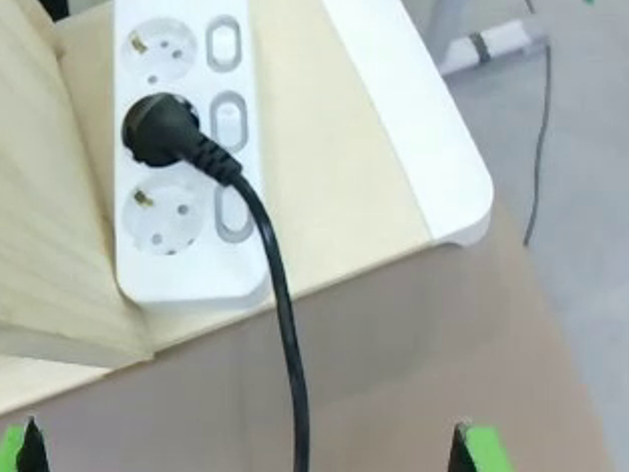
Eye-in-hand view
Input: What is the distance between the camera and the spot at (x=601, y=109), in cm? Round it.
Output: Seen from the camera, the spot at (x=601, y=109) lies at a depth of 143 cm.
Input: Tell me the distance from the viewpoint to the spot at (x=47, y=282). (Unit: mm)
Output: Looking through the camera, the spot at (x=47, y=282) is about 221 mm away.
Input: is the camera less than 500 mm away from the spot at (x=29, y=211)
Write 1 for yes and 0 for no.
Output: 1
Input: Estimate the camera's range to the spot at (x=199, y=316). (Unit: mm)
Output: The spot at (x=199, y=316) is at a depth of 351 mm.
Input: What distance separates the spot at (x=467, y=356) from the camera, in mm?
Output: The camera is separated from the spot at (x=467, y=356) by 403 mm.
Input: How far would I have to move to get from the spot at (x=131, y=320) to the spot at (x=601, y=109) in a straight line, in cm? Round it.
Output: Between the spot at (x=131, y=320) and the spot at (x=601, y=109), the distance is 134 cm.
